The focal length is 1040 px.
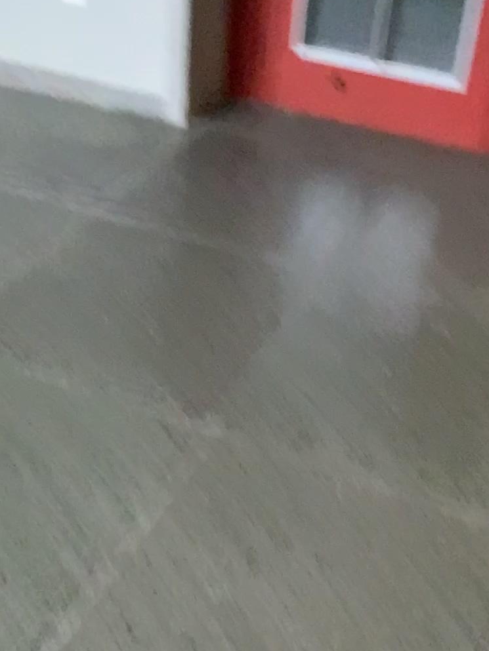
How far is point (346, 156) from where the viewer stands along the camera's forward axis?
3.13 m

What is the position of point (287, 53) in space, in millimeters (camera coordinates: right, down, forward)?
(136, -872, 3336)

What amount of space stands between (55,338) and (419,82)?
1.54 m

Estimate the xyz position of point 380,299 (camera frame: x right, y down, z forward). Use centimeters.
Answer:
(32, -6, 248)

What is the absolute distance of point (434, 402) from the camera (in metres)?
2.15

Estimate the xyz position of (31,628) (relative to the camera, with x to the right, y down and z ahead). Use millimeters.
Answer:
(-329, 468, 1614)

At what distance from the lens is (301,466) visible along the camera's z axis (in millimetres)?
1966

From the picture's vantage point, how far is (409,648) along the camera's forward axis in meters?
1.63

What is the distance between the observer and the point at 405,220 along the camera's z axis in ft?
9.26

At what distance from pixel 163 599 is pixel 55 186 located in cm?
149

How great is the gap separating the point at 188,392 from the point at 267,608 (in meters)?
0.58

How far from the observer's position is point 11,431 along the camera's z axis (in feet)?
6.56

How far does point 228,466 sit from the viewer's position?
195cm

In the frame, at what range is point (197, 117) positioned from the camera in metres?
3.31

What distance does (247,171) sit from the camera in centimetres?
302
